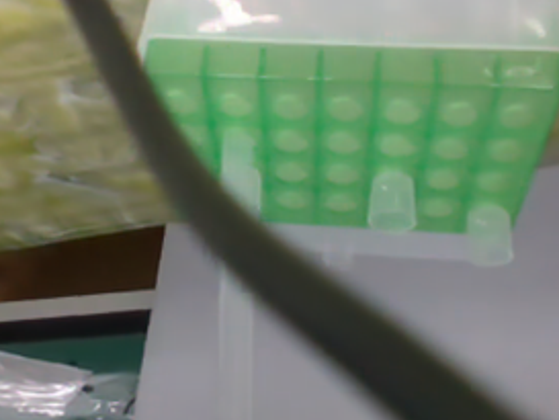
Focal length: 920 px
The distance between the camera and point [353, 173] comes out to 0.304 m.
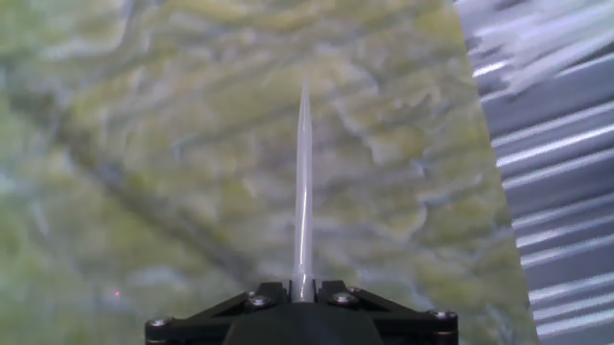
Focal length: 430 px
The distance between the camera and point [88, 257] comes out to 0.412 m.
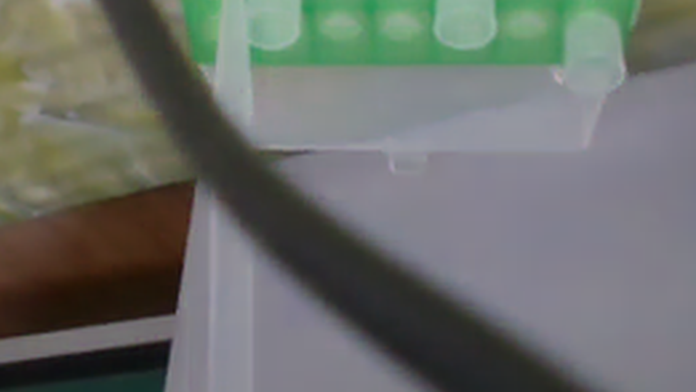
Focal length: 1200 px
The distance between the camera and point [76, 190] comes out to 0.640 m.
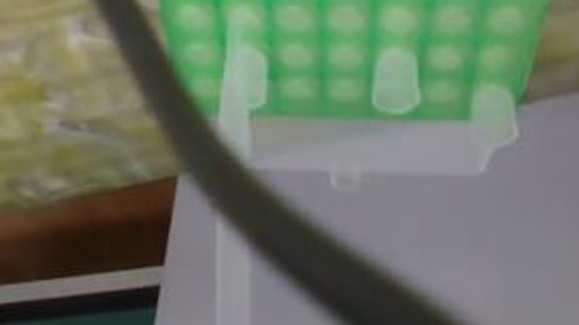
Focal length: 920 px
The distance between the camera and point [120, 261] comes out to 2.339 m.
